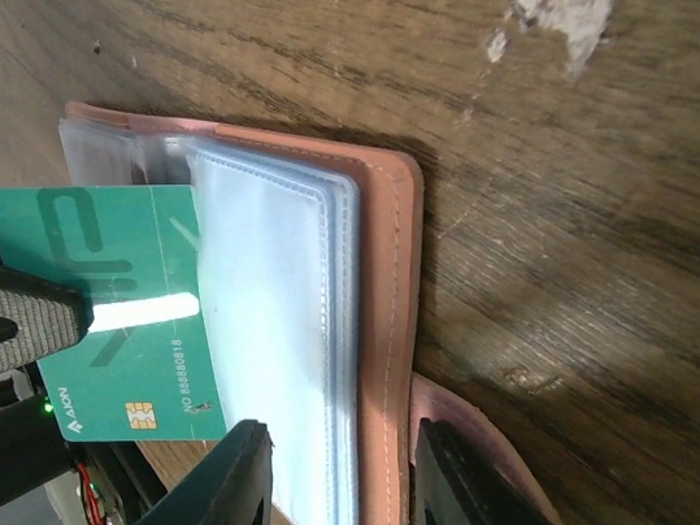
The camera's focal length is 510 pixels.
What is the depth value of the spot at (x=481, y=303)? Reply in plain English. The z-distance from the camera to the spot at (x=481, y=303) is 0.081 meters.
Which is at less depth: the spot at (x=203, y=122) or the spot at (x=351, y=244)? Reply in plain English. Comparing how far the spot at (x=203, y=122) and the spot at (x=351, y=244) are from the camera, the nearer is the spot at (x=351, y=244).
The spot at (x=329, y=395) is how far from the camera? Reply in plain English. The camera is separated from the spot at (x=329, y=395) by 0.101 meters.
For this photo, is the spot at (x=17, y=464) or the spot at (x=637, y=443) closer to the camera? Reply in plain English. Measured from the camera, the closer of the spot at (x=17, y=464) and the spot at (x=637, y=443) is the spot at (x=637, y=443).
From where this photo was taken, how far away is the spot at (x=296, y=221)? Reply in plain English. In camera coordinates, the spot at (x=296, y=221) has a depth of 0.092 meters.
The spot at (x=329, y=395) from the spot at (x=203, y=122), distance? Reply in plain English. distance from the spot at (x=329, y=395) to the spot at (x=203, y=122) is roughly 0.071 meters
